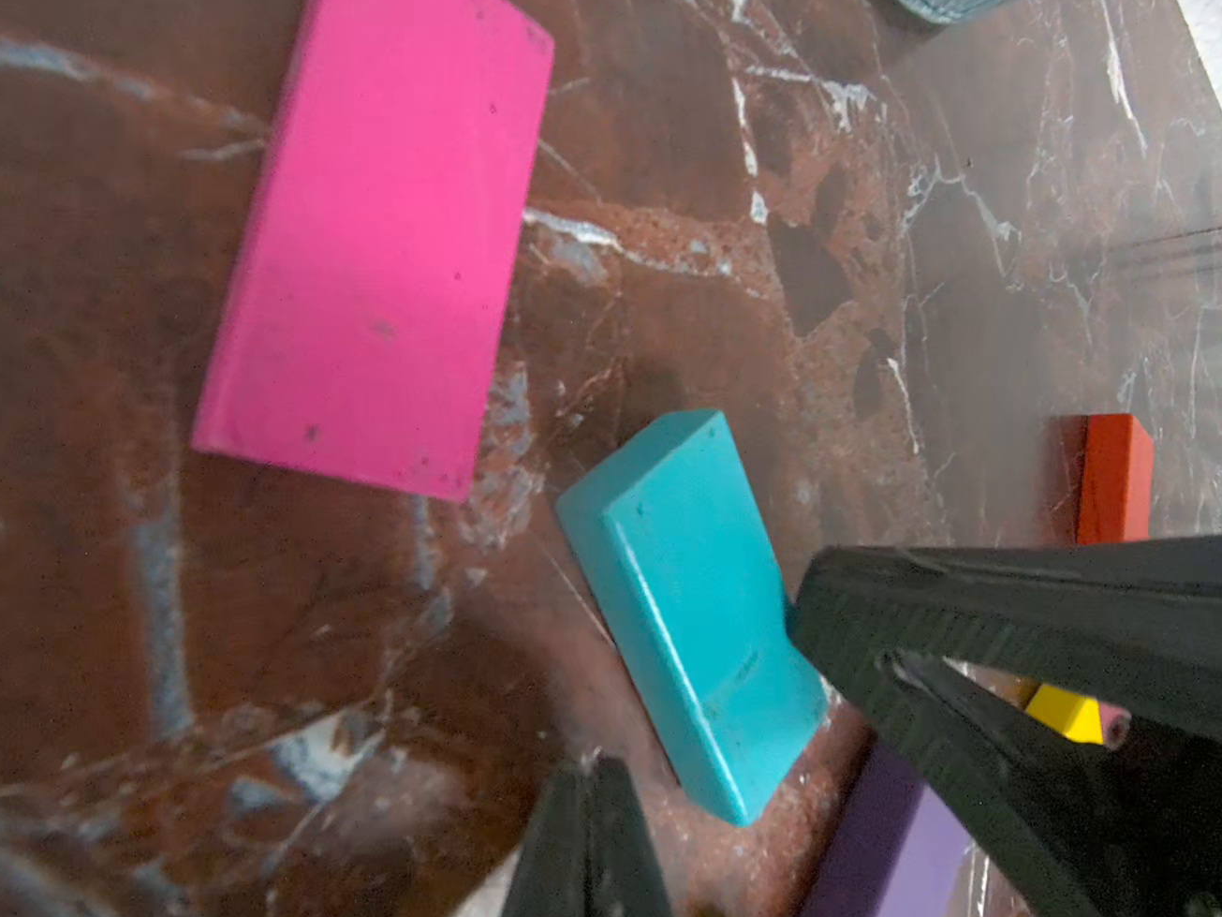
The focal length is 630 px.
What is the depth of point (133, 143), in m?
0.069
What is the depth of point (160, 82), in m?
0.071
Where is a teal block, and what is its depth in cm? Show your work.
Position in the image: (659, 518)
Edge pixels: (630, 441), (780, 780)
Span in pixels = √((780 − 630)² + (780 − 441)²) = 371 px
Real span ≈ 6.2 cm
Depth = focal length × real span / span in pixels = 630 × 6.2 / 371 = 10.5 cm
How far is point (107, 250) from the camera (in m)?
0.068
